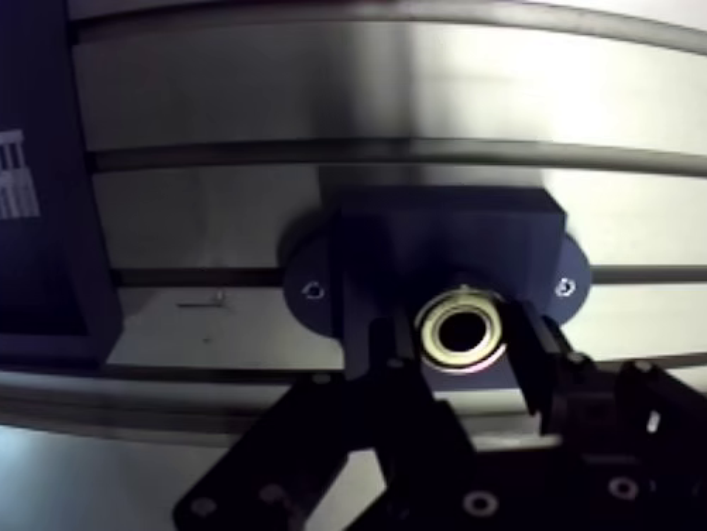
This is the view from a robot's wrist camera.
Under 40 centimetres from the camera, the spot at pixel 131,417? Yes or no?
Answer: Yes
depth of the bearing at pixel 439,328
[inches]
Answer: 6.9 inches
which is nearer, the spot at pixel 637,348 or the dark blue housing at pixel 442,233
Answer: The dark blue housing at pixel 442,233
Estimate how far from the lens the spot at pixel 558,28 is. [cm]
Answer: 16.6 centimetres
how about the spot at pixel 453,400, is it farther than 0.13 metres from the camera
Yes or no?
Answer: Yes
